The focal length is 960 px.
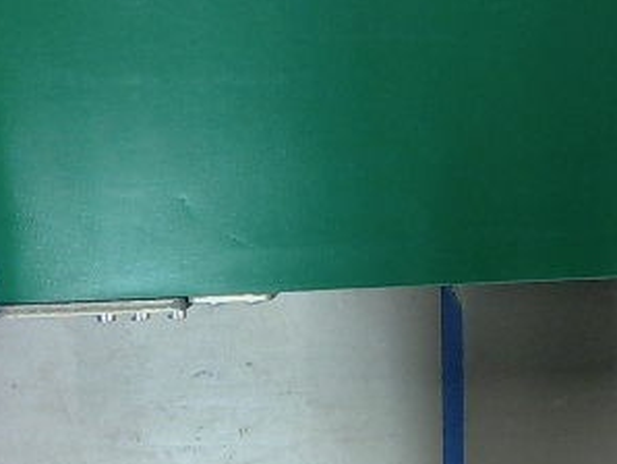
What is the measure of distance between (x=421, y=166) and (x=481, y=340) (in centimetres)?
11.2

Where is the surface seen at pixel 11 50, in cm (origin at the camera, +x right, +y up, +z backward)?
(-11.2, 6.8, -38.3)

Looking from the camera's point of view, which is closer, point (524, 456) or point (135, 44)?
point (135, 44)

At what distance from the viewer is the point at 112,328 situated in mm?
460

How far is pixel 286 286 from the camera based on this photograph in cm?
37.9

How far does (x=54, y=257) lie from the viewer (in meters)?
0.39

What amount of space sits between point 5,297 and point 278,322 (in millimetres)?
124

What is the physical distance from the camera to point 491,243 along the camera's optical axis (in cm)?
37.2

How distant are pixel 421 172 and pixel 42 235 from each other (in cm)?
15.0

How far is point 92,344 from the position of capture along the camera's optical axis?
0.46 m

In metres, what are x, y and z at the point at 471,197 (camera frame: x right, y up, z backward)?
(0.063, 0.013, -0.372)

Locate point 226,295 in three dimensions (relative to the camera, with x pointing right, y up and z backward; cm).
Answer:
(-3.2, -2.5, -38.2)

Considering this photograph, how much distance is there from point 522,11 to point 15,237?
21.4 cm

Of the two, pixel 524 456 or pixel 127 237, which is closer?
pixel 127 237

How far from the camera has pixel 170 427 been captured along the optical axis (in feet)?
1.52

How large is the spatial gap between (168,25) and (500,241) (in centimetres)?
15.1

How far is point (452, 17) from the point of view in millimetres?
368

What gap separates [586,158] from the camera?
367 millimetres

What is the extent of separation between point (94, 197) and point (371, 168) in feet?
0.36

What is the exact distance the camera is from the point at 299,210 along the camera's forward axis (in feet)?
1.24
